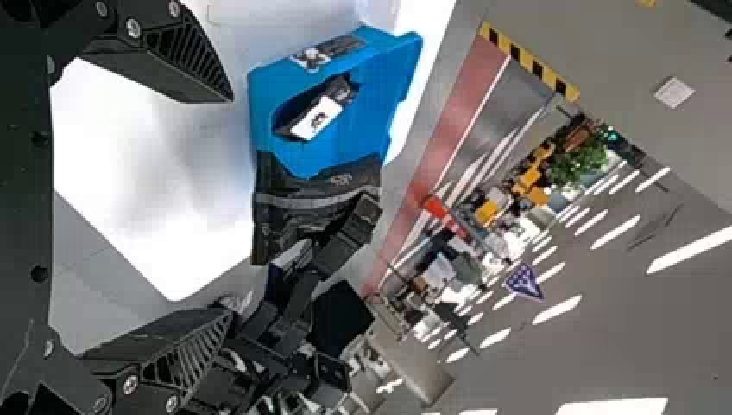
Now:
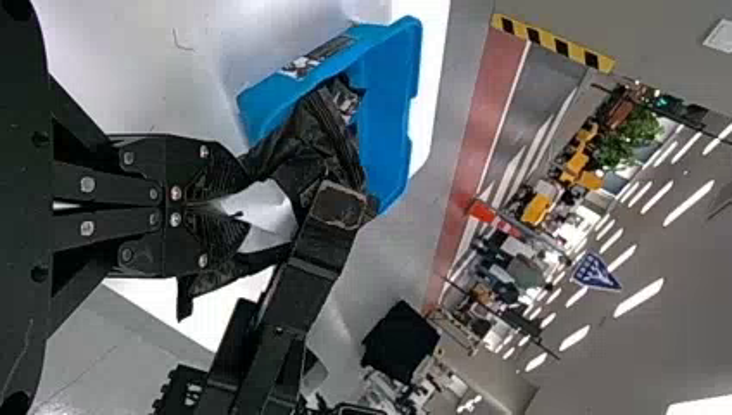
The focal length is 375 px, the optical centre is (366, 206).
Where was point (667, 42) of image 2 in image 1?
[626, 86]
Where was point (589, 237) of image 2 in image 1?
[526, 248]
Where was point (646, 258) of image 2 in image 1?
[570, 276]
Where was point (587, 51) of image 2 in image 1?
[559, 78]
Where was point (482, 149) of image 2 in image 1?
[447, 148]
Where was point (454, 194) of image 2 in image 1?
[413, 186]
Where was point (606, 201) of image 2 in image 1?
[548, 218]
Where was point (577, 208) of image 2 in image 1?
[521, 219]
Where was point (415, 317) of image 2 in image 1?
[354, 298]
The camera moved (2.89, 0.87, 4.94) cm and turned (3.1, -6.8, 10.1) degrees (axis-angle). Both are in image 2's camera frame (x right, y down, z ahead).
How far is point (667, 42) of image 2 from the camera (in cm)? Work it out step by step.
Match in image 1: (626, 86)
Lens distortion: small
Corrected for the turn = (626, 86) rotated by (-3.1, 6.8, -10.1) degrees = (665, 47)
Shift in y = 47 − 42 = 5 px, too small to triangulate
Depth by eye ≈ 186.1 cm
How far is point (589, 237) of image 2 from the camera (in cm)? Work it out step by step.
Match in image 1: (526, 248)
Lens distortion: small
Corrected for the turn = (526, 248) rotated by (-3.1, 6.8, -10.1) degrees = (590, 237)
Shift in x = 590 − 589 = 1 px, too small to triangulate
Depth by eye ≈ 764.6 cm
